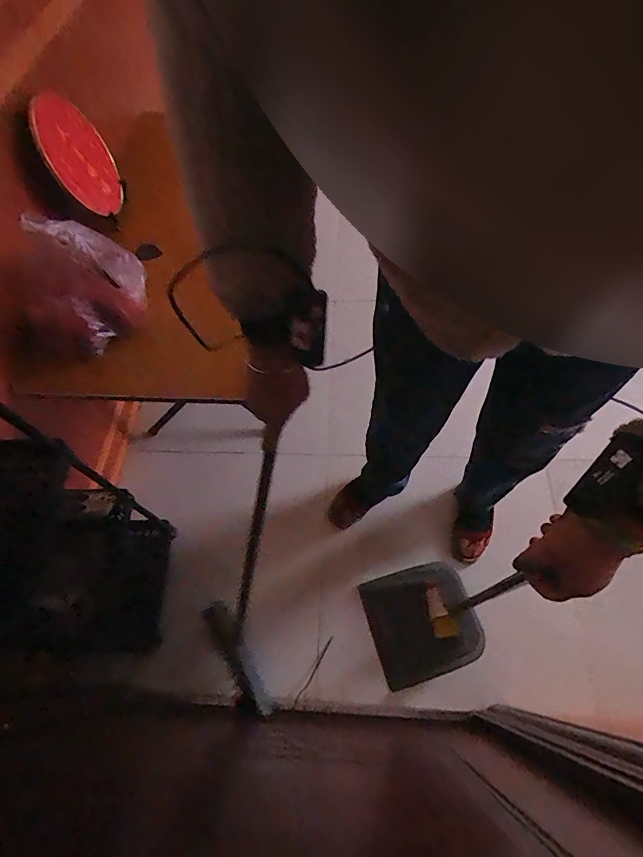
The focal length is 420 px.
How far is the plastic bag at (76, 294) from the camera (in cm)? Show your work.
Edge pixels: (75, 221), (75, 356)
Real size ≈ 24.7 cm
Size in pixels = 356 - 221 = 135 px
Distance = focal length × real size / size in pixels = 420 × 24.7 / 135 = 76.8 cm
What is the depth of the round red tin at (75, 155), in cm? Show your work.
Edge pixels: (40, 92), (114, 216)
Real size ≈ 32.0 cm
Size in pixels = √((114 - 40)² + (216 - 92)²) = 144 px
Distance = focal length × real size / size in pixels = 420 × 32.0 / 144 = 93.3 cm
